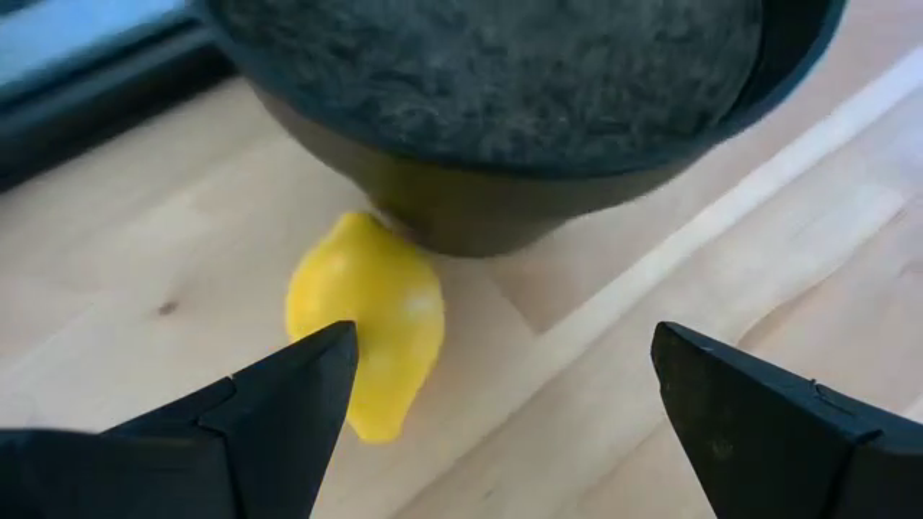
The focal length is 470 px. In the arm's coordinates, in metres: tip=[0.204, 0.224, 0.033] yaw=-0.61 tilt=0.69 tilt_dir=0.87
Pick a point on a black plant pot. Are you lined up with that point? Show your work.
Black plant pot: pixel (472, 206)
Where the gripper would land if it went straight down: (484, 371)
Offset right in the image ≈ -0.012 m
Offset up in the image ≈ 0.019 m
Image right, in the arm's axes = (cos(yaw), sin(yaw)) = (cos(-0.61), sin(-0.61)) = (0.820, -0.573)
Image up, in the arm's axes = (-sin(yaw), cos(yaw)) = (0.573, 0.820)
Move = offset right * image right + offset up * image up = -0.012 * (0.820, -0.573) + 0.019 * (0.573, 0.820) = (0.001, 0.022) m
New position = tip + move = (0.204, 0.224) + (0.001, 0.022) = (0.205, 0.246) m
Distance to move = sqrt(0.001^2 + 0.022^2) = 0.022 m
Lined up (within 0.02 m)? 0.022 >= 0.02, so no
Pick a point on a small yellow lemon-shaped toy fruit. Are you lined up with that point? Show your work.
Small yellow lemon-shaped toy fruit: pixel (364, 280)
Where the gripper would land if it went straight down: (484, 371)
Offset right in the image ≈ -0.038 m
Offset up in the image ≈ 0.021 m
Image right, in the arm's axes = (cos(yaw), sin(yaw)) = (cos(-0.61), sin(-0.61)) = (0.820, -0.573)
Image up, in the arm's axes = (-sin(yaw), cos(yaw)) = (0.573, 0.820)
Move = offset right * image right + offset up * image up = -0.038 * (0.820, -0.573) + 0.021 * (0.573, 0.820) = (-0.019, 0.039) m
New position = tip + move = (0.204, 0.224) + (-0.019, 0.039) = (0.185, 0.263) m
Distance to move = sqrt((-0.019)^2 + 0.039^2) = 0.043 m
Lined up (within 0.02 m)? 0.043 >= 0.02, so no
